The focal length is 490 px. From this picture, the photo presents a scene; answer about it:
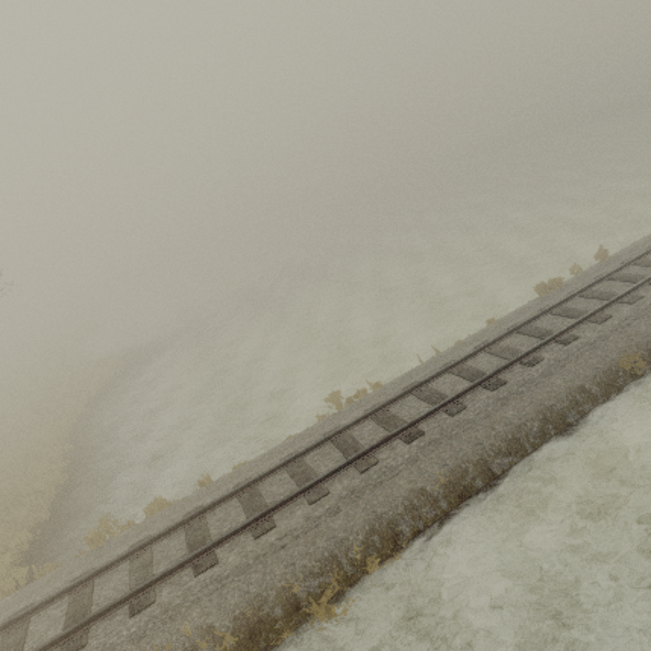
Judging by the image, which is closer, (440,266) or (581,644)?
(581,644)

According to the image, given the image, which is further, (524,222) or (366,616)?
(524,222)

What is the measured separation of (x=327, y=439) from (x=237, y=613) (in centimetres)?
495

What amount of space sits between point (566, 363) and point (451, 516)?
5589 millimetres

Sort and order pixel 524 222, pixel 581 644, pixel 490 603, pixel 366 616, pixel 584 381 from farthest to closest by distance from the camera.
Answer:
pixel 524 222 > pixel 584 381 > pixel 366 616 > pixel 490 603 > pixel 581 644

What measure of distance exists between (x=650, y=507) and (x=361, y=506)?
5897 millimetres

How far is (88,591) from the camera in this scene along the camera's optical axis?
1155 centimetres

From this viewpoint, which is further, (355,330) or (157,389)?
(157,389)

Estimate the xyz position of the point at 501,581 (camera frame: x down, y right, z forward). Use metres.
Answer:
(4.87, 3.36, 9.06)

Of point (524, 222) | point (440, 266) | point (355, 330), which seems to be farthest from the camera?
point (524, 222)

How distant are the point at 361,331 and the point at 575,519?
1538 cm

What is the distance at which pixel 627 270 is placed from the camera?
1662 cm

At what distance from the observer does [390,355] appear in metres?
20.5

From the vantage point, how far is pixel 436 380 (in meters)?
14.6

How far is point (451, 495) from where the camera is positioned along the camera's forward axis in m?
10.7

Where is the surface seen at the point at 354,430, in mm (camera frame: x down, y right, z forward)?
(2958, 851, 13716)

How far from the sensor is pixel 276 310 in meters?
33.1

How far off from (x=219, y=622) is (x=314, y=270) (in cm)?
3259

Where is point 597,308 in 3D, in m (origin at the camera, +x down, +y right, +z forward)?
(-0.51, 8.37, 14.41)

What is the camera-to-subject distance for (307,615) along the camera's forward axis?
9.53 metres

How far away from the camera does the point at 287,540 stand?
10766 mm
